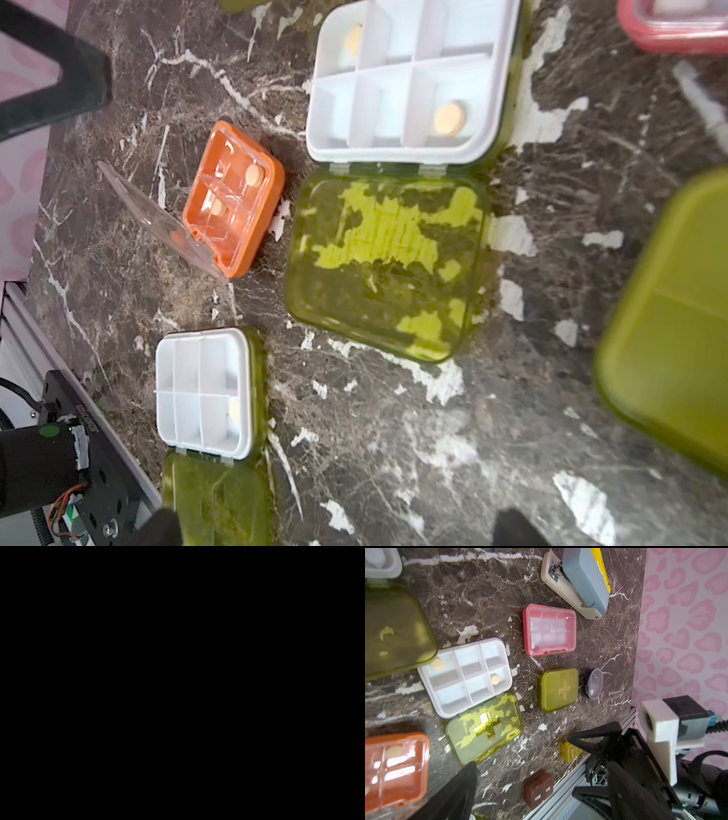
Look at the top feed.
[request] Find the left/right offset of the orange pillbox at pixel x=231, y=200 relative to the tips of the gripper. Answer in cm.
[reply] Relative to the jaws, the side-to-side position of the orange pillbox at pixel x=231, y=200 is 6.1 cm left.
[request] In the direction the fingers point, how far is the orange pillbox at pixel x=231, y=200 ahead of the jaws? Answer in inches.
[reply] In the gripper's forward direction, the gap from the tips to the orange pillbox at pixel x=231, y=200 measures 7.4 in.
